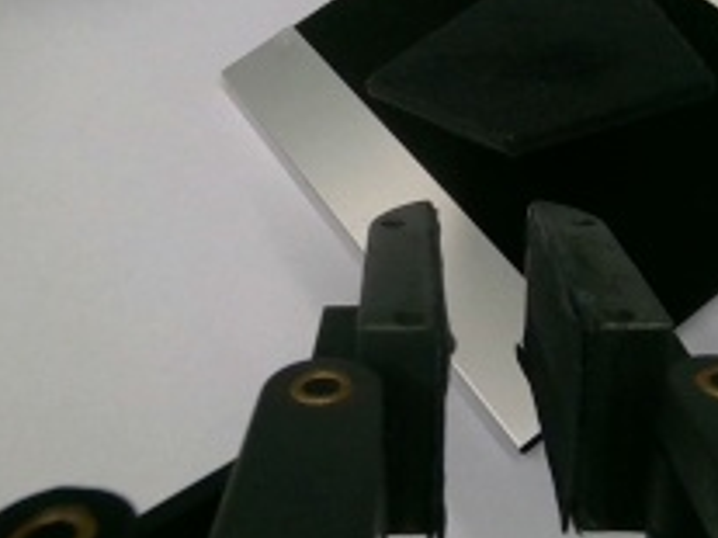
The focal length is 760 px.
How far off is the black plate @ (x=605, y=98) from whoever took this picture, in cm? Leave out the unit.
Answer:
21.5
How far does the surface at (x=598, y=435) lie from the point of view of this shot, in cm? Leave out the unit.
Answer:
7.7
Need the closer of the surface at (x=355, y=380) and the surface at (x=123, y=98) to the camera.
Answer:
surface at (x=355, y=380)
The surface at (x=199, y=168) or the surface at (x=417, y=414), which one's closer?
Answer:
surface at (x=417, y=414)
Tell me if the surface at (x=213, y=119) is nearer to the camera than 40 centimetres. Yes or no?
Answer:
Yes.
